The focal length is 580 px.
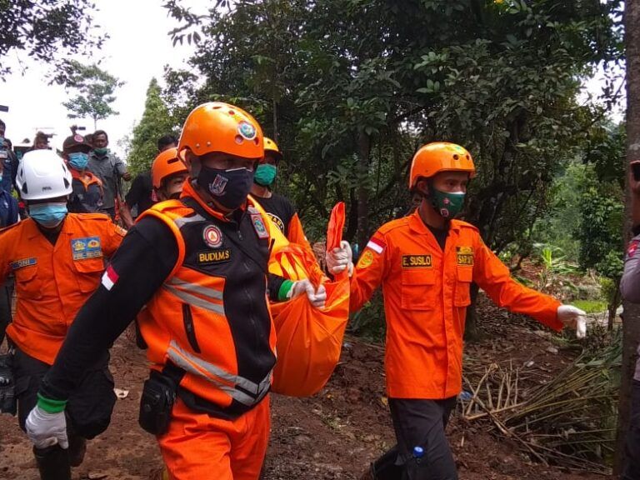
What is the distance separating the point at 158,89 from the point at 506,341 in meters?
19.1

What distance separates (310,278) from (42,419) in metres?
1.29

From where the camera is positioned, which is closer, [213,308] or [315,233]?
[213,308]

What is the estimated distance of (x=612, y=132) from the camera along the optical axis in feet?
23.5

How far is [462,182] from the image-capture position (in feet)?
11.5

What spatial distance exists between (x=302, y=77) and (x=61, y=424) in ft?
20.5

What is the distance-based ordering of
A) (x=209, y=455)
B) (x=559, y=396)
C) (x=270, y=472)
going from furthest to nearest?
(x=559, y=396) > (x=270, y=472) > (x=209, y=455)

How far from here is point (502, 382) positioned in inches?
237

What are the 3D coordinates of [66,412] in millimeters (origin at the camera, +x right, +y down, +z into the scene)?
(-1478, 1008, 3387)

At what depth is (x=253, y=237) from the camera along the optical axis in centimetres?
259

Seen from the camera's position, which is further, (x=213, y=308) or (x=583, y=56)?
(x=583, y=56)

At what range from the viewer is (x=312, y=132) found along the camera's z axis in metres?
6.71

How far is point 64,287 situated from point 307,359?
5.66ft

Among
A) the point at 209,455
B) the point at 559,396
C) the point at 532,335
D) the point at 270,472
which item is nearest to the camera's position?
the point at 209,455

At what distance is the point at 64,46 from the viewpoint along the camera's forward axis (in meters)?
10.3

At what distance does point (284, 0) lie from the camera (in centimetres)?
749

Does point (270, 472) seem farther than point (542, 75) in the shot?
No

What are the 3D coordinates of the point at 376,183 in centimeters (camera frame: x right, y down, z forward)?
(73, -73, 741)

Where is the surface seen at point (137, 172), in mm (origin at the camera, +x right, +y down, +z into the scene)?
(-5562, -2067, 17635)

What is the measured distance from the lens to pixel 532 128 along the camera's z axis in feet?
20.6

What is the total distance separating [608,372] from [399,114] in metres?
3.78

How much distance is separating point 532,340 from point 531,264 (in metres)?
7.46

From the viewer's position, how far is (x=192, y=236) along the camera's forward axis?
2292 mm
